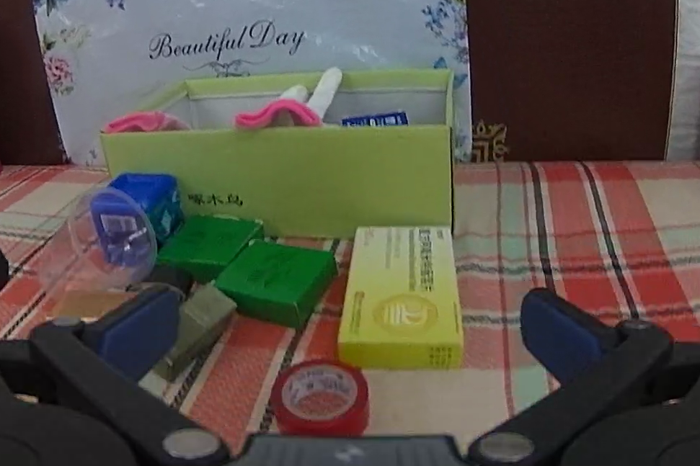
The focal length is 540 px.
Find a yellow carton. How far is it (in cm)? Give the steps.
Pixel: (403, 295)
Endpoints: (344, 297), (459, 297)
Size in pixels = 459 - 344 = 115 px
Physical size ≈ 6.7 cm
Depth = focal length × physical size / size in pixels = 540 × 6.7 / 115 = 31.5 cm
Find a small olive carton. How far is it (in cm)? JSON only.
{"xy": [194, 327], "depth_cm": 28.4}
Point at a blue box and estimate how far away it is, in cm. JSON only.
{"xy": [145, 197], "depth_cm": 37.0}
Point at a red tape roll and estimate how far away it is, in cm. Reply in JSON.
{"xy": [320, 396], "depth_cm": 24.0}
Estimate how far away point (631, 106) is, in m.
0.48
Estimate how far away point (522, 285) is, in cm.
33.3
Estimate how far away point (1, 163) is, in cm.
65.3
